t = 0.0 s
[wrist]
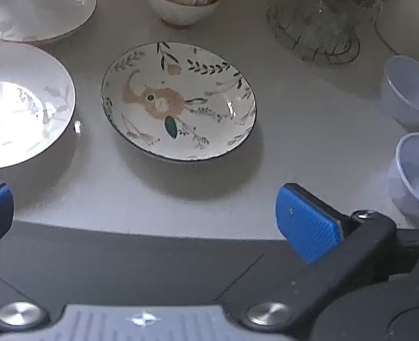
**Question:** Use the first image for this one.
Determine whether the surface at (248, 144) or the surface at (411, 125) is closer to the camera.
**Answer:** the surface at (248, 144)

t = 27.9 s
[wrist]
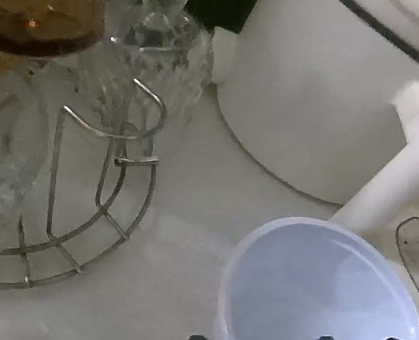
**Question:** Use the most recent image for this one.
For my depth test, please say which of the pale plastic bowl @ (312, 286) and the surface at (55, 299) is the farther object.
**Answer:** the pale plastic bowl @ (312, 286)

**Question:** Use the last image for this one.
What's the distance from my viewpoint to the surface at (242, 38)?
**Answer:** 30.4 cm

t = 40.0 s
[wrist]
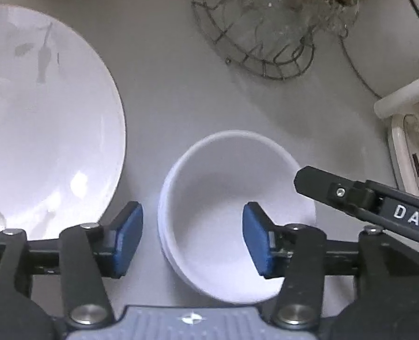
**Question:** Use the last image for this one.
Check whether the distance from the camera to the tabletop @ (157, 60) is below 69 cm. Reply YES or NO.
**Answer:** YES

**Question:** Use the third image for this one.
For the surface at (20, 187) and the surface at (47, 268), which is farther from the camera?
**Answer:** the surface at (20, 187)

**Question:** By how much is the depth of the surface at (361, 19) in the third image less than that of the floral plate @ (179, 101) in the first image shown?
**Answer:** 10.2 cm

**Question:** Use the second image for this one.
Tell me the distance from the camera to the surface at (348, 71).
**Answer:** 23.8 cm

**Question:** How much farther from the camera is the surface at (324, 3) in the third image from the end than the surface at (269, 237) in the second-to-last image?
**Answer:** 35.1 cm

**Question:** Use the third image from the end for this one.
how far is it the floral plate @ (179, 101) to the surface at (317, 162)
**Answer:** 19.0 cm

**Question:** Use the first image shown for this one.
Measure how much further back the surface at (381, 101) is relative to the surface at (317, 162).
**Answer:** 9.4 cm

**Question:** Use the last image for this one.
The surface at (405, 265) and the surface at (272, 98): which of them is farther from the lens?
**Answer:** the surface at (272, 98)

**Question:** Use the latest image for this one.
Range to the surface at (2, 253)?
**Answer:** 8.6 cm

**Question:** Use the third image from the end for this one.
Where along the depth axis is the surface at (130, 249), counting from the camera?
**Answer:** 42.4 cm

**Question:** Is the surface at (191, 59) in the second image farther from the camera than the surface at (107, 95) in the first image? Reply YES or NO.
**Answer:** NO

